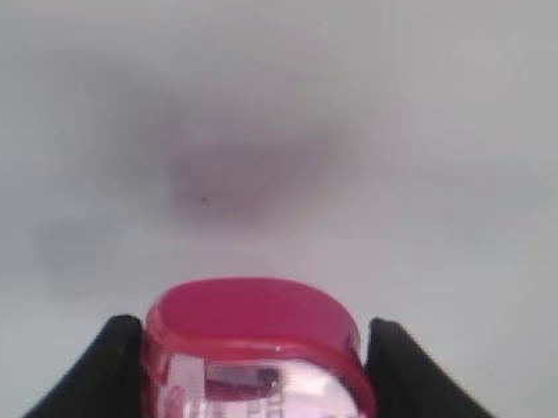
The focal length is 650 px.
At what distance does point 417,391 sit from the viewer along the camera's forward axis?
3.63 inches

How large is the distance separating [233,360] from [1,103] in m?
0.06

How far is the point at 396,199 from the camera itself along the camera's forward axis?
13.5cm

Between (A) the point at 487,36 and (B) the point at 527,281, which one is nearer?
(A) the point at 487,36

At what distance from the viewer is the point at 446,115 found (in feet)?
0.41

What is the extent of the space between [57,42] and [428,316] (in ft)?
0.33

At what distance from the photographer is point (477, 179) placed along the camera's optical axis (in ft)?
0.44

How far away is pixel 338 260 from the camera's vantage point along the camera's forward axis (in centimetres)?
14.3

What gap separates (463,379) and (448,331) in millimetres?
18

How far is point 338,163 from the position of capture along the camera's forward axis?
129 millimetres

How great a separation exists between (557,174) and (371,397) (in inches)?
2.56

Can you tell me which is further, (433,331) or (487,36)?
(433,331)

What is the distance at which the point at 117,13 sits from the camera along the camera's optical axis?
0.352ft

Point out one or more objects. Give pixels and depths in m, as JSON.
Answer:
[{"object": "pink pencil sharpener", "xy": [257, 383], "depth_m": 0.099}]

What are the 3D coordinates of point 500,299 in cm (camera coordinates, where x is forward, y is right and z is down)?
(15.4, 5.1, 2.1)

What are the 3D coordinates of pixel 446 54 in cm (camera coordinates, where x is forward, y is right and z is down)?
(11.8, 3.0, -2.8)

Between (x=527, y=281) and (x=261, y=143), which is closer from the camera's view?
(x=261, y=143)

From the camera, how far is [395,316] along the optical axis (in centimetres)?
15.3
